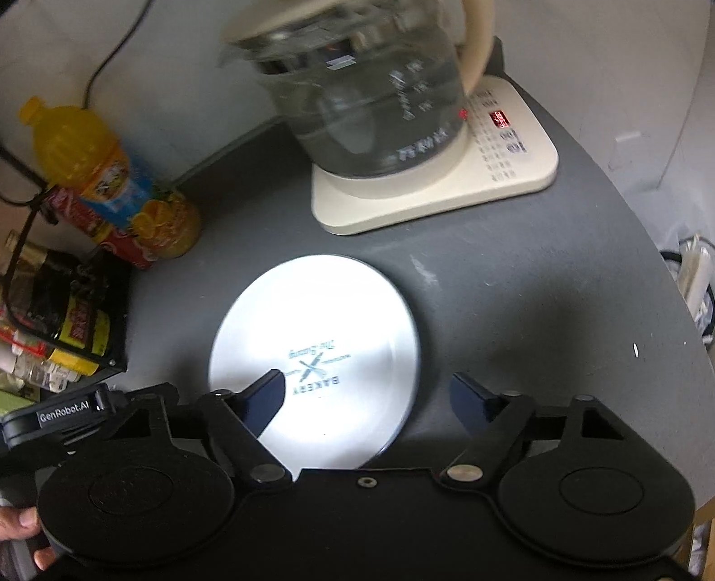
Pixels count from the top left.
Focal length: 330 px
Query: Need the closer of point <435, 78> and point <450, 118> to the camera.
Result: point <435, 78>
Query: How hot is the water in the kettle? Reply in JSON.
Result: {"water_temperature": null, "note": "can't tell from the photo"}
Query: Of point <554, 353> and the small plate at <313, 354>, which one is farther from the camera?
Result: small plate at <313, 354>
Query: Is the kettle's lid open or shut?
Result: Shut
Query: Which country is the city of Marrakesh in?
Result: Morocco
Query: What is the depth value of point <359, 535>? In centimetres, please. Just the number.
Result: 4.1
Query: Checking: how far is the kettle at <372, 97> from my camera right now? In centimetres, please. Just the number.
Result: 18.1
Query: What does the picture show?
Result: A gripper reaches over a dark grey countertop with a round white plate, a glass electric kettle on a cream base, and some bottles to the left.
